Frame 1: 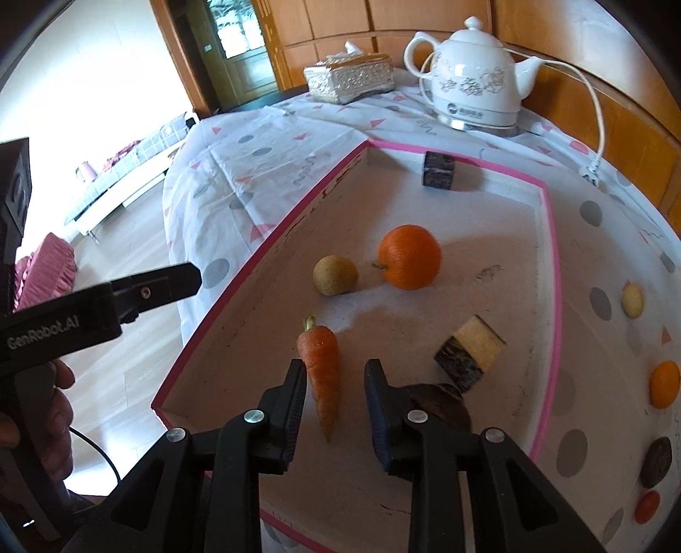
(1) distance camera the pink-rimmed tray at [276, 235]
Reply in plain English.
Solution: I'd estimate 17.6 cm.
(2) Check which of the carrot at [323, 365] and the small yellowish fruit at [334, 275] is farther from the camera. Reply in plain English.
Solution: The farther one is the small yellowish fruit.
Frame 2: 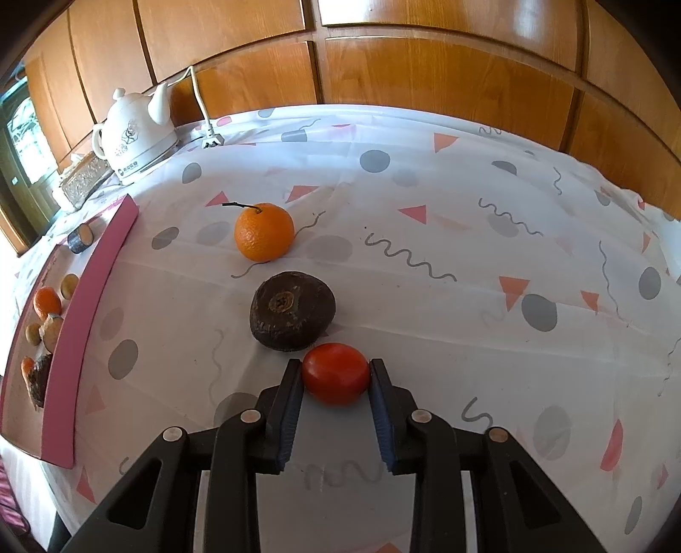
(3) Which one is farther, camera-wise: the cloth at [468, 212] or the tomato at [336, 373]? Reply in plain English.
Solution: The cloth is deeper.
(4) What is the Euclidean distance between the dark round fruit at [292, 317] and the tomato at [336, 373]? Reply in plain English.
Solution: Around 3.5 cm, point to point.
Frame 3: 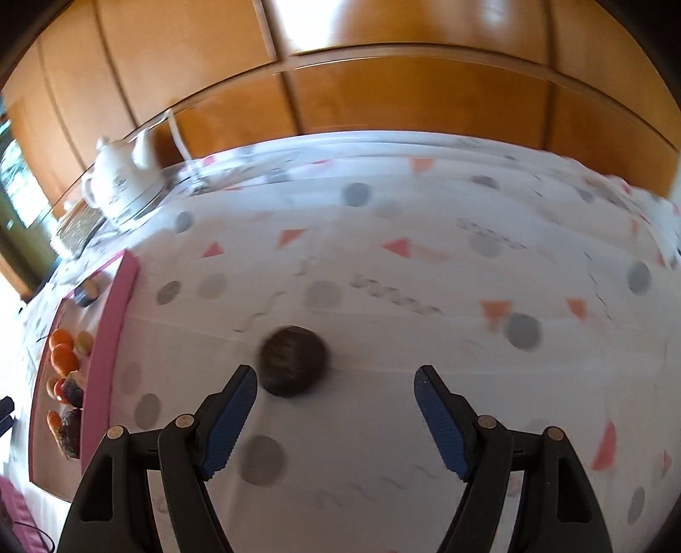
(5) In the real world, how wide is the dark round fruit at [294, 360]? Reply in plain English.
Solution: 4.1 cm wide.
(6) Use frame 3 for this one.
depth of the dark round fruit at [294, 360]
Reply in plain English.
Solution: Maybe 14.0 cm.
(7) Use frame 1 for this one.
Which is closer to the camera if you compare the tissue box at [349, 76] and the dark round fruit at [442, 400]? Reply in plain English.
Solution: It's the dark round fruit.
